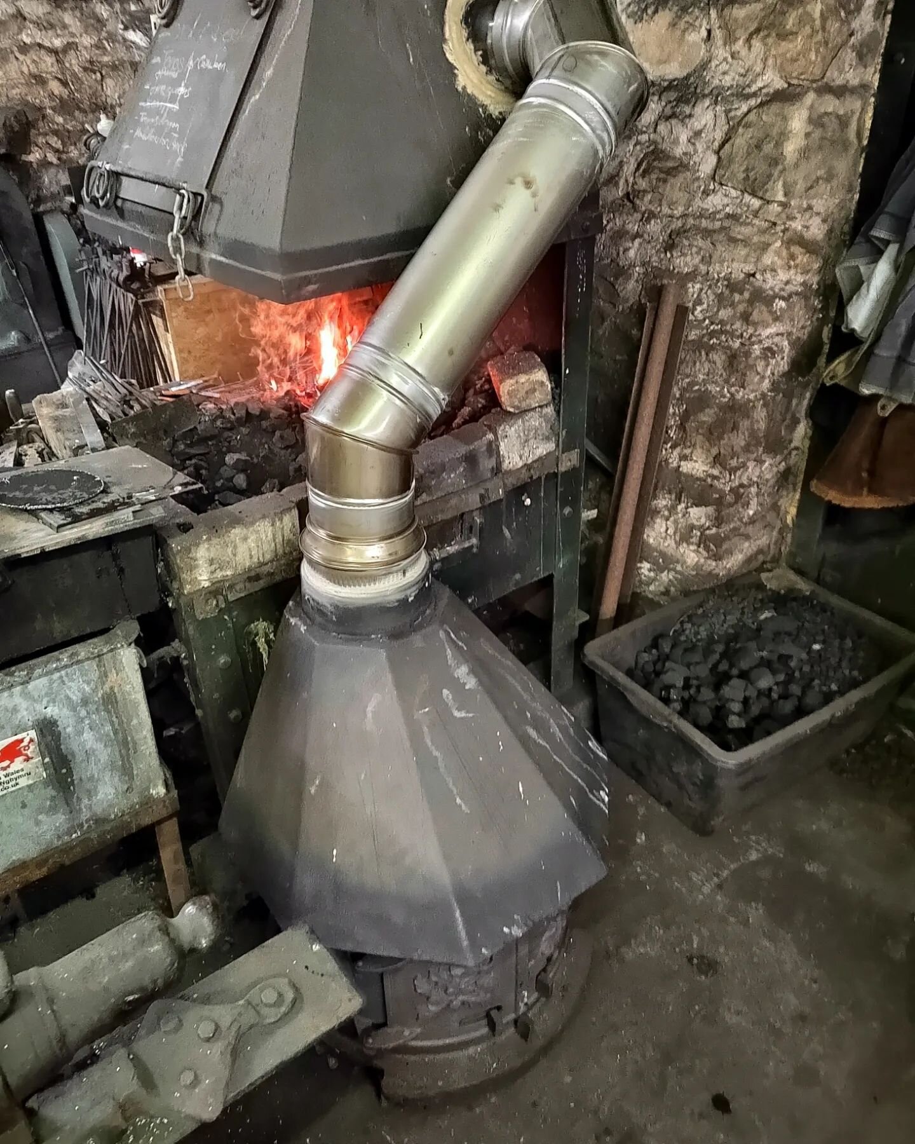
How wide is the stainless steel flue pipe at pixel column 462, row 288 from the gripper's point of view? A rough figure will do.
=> ~17 cm
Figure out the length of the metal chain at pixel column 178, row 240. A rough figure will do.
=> ~20 cm
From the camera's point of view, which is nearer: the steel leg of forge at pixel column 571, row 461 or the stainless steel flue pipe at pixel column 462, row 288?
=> the stainless steel flue pipe
